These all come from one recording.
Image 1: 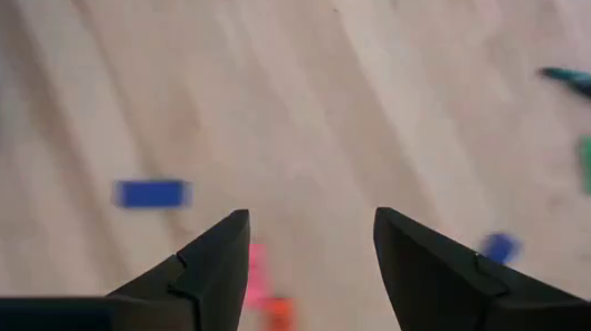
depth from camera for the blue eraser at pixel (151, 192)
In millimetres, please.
272 millimetres.
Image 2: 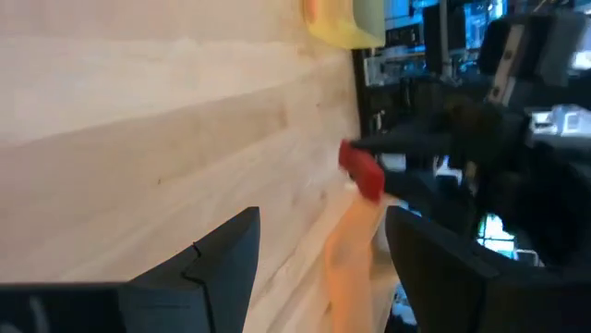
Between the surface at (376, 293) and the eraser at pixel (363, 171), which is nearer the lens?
The eraser at pixel (363, 171).
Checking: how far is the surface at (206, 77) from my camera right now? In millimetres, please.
237 millimetres.
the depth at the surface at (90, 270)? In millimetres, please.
161 millimetres.
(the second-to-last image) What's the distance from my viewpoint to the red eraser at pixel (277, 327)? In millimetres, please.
271 millimetres.
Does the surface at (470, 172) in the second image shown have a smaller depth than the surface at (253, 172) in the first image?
Yes.
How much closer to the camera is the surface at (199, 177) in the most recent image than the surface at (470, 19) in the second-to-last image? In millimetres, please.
91 millimetres.
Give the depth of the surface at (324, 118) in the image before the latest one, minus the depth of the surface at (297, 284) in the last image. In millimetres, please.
-71 millimetres.
